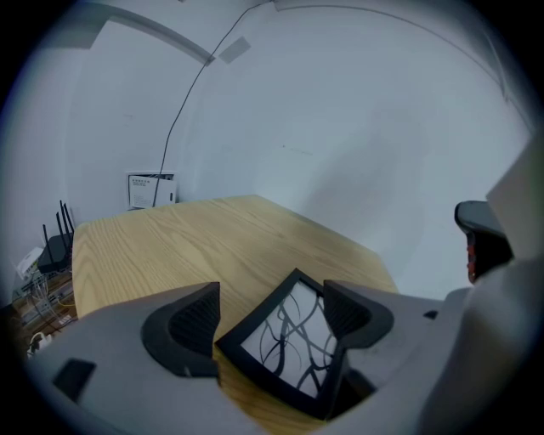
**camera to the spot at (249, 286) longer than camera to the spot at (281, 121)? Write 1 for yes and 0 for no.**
0

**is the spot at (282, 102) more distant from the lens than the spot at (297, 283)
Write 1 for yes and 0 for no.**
1

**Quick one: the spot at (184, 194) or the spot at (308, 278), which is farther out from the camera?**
The spot at (184, 194)

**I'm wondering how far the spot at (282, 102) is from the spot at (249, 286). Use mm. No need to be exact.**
665 mm

